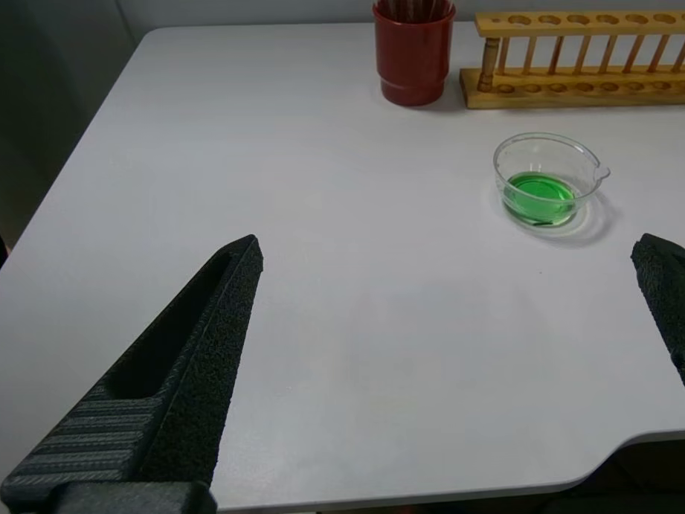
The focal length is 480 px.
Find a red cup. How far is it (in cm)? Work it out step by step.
Location: (414, 47)
Edges: (375, 53), (449, 53)
Span in pixels = 449 - 375 = 74 px
Real span ≈ 7.4 cm
Distance = focal length * real span / span in pixels = 480 * 7.4 / 74 = 48.0 cm
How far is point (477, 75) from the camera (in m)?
0.53
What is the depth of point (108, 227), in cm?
39.0
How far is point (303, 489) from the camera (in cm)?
26.4
